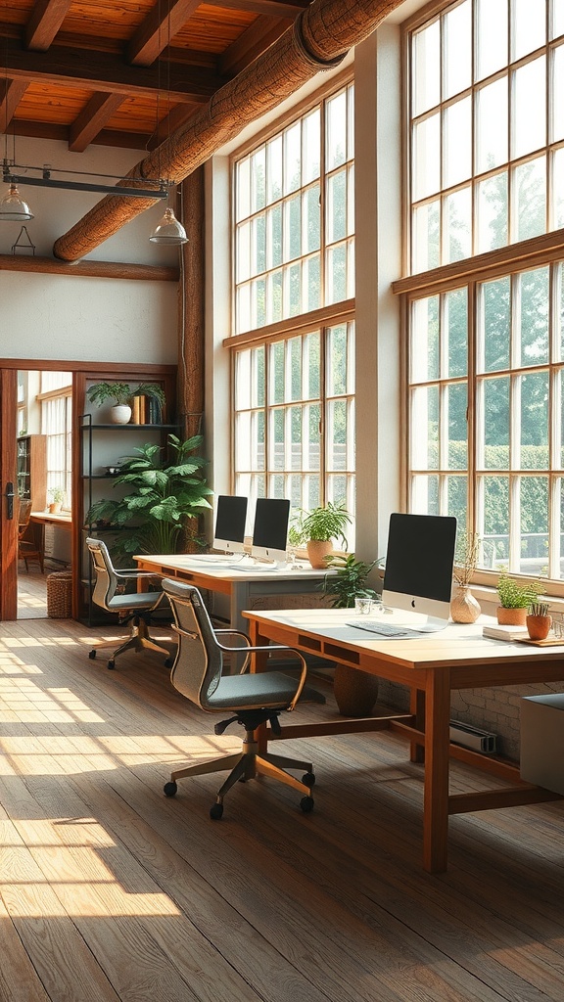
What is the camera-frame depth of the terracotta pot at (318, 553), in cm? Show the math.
Edges: (320, 540), (320, 569)
Real size parallel to the image plane ≈ 18.8 cm
Apparent size = 569 − 540 = 29 px
Focal length ≈ 1020 px
Depth = focal length × real size ÷ apparent size = 1020 × 18.8 ÷ 29 = 661.2 cm
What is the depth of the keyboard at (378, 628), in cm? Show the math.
Edges: (346, 623), (419, 635)
Real size parallel to the image plane ≈ 30.7 cm
Apparent size = √((419 − 346)² + (635 − 623)²) = 74 px
Depth = focal length × real size ÷ apparent size = 1020 × 30.7 ÷ 74 = 423.2 cm
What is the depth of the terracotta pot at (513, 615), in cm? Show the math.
Edges: (496, 615), (526, 617)
Real size parallel to the image plane ≈ 12.5 cm
Apparent size = √((526 − 496)² + (617 − 615)²) = 30 px
Depth = focal length × real size ÷ apparent size = 1020 × 12.5 ÷ 30 = 425.0 cm
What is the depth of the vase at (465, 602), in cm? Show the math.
Edges: (465, 586), (465, 624)
Real size parallel to the image plane ≈ 17.2 cm
Apparent size = 624 − 586 = 38 px
Depth = focal length × real size ÷ apparent size = 1020 × 17.2 ÷ 38 = 461.7 cm
